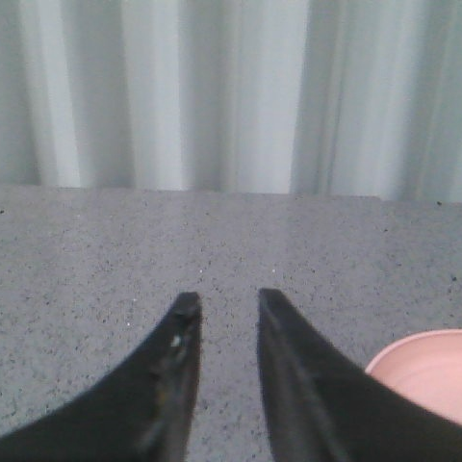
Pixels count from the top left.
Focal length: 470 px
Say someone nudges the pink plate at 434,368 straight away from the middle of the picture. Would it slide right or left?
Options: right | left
right
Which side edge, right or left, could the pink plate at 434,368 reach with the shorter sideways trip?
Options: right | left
right
